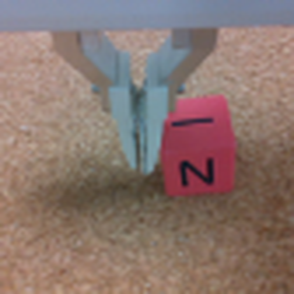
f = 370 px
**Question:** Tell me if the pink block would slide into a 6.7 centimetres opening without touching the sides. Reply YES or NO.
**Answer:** YES.

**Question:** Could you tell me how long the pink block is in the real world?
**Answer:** Roughly 4.6 centimetres at its longest.

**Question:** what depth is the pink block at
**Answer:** 16.5 centimetres from the camera.

